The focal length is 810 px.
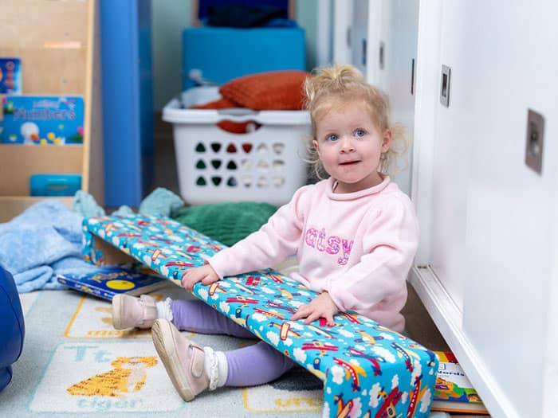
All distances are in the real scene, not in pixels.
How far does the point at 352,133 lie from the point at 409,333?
16.5 inches

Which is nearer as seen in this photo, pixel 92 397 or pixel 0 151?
pixel 92 397

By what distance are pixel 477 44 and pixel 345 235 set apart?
0.38m

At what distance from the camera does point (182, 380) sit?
3.92 ft

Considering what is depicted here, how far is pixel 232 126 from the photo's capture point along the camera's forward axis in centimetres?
238

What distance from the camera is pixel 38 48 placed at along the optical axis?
7.38ft

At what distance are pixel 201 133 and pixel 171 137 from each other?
4.11 feet

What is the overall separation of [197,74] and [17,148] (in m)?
1.02

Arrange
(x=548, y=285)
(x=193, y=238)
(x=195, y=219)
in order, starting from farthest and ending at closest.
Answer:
(x=195, y=219)
(x=193, y=238)
(x=548, y=285)

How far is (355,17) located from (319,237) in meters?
1.29

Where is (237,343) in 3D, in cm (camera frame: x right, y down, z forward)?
(-8, 24, 145)

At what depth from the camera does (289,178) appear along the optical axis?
245 centimetres

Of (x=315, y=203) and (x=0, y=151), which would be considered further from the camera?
(x=0, y=151)

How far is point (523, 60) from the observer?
0.97 metres

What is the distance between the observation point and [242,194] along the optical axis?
246 cm

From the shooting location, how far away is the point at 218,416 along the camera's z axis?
118 centimetres

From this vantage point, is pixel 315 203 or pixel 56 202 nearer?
pixel 315 203

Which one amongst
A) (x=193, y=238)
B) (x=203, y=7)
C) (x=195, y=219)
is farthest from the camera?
(x=203, y=7)

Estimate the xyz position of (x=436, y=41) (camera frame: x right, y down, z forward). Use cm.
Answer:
(28, -30, 144)

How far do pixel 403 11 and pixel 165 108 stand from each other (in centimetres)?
93

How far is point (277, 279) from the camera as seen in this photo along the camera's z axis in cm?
145

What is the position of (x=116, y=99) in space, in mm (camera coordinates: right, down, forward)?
(-477, -324, 2373)

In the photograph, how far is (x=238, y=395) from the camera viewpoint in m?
1.25
